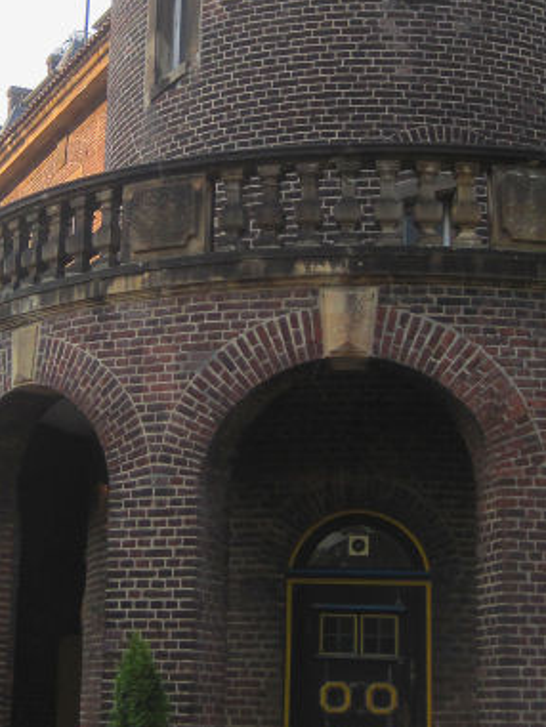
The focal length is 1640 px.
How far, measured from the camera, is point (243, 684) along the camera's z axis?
1427 cm

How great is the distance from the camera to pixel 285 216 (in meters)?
13.3

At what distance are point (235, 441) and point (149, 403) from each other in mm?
758

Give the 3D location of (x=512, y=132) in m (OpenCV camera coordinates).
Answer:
(2.22, -2.14, 15.23)

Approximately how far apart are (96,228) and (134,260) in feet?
7.39

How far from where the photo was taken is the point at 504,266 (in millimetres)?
12688

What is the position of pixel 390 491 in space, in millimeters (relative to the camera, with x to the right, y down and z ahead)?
(1006, 1095, 14363)

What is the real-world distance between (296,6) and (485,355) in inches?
182

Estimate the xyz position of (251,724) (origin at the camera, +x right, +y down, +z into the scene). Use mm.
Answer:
(-194, 3049, 14206)

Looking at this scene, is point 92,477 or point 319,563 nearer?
point 319,563

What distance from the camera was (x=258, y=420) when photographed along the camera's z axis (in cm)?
1472

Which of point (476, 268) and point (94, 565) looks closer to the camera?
point (476, 268)

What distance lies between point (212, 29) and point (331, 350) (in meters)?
4.63

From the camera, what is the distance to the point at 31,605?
59.2 feet

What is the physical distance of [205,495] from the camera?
1301cm

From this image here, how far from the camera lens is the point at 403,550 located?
47.2 feet

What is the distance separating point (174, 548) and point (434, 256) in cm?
303

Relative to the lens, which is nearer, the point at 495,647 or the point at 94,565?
the point at 495,647

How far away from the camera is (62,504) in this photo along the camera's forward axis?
17737mm

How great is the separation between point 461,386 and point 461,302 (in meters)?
0.65

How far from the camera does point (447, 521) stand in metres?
14.3
